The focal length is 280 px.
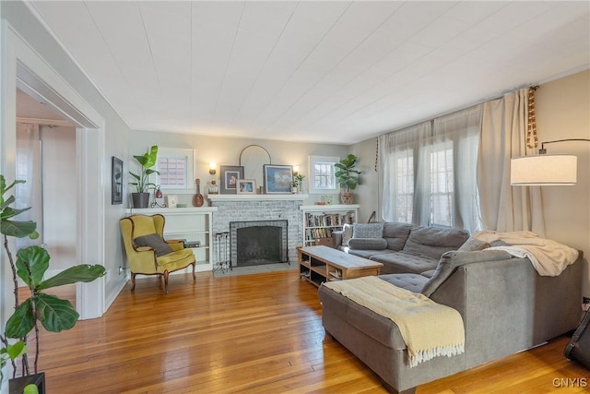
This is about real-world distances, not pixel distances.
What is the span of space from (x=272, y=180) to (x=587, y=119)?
435 centimetres

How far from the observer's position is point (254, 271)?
480cm

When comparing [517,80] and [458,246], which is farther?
[458,246]

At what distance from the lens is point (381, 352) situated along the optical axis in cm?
185

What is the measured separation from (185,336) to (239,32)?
2.58 metres

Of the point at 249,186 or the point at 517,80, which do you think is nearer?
the point at 517,80

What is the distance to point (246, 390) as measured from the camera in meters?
1.84

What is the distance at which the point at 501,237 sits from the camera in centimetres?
295

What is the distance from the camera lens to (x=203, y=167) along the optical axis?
520 cm

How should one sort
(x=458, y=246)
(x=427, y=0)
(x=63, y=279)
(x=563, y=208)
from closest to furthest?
1. (x=63, y=279)
2. (x=427, y=0)
3. (x=563, y=208)
4. (x=458, y=246)

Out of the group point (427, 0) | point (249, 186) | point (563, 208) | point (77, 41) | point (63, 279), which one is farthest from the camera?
point (249, 186)

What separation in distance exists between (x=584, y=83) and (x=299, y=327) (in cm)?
352

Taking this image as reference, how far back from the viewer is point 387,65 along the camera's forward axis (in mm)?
2508

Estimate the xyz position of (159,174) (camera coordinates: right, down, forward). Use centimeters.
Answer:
(-238, -39, 493)

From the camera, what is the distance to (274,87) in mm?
2979

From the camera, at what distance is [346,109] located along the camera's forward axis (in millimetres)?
3713

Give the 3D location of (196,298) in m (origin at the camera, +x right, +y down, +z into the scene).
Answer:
(-1.24, 1.28, 3.56)

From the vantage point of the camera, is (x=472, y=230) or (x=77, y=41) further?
(x=472, y=230)

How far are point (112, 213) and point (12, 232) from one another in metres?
2.71

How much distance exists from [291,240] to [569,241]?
3949mm

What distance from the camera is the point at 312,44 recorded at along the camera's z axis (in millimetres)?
2148

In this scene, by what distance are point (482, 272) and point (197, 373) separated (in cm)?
216

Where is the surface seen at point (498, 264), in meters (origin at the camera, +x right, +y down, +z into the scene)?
(1.49, 0.49, 2.06)
